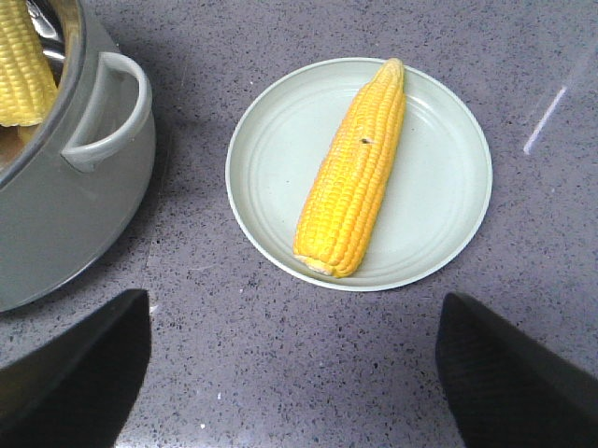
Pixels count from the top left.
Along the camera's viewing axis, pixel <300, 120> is 15.2 in out.
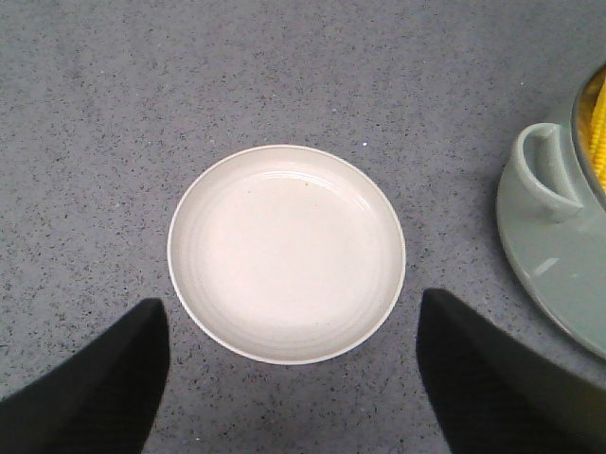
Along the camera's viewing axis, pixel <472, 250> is 16.8 in out.
